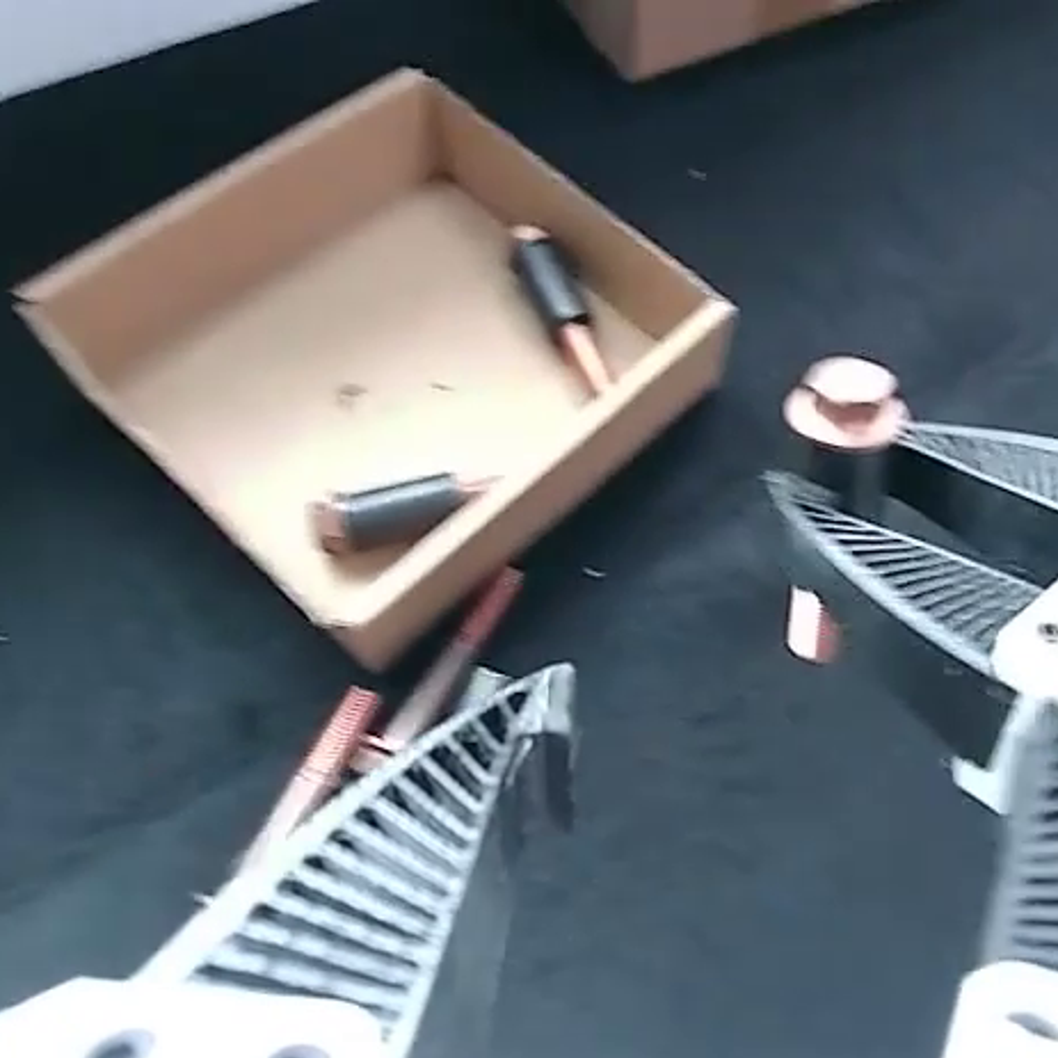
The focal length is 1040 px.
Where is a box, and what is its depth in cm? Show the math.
Pixel: (124, 343)
Opposite edges: (188, 492), (556, 170)
Size in the image = sqrt((556 - 188)**2 + (492 - 170)**2) = 489 px
Physical size ~ 15.3 cm
Distance = focal length * physical size / size in the image = 1040 * 15.3 / 489 = 32.5 cm
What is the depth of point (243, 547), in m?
0.310
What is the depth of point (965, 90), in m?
0.442
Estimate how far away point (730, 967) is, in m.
0.270
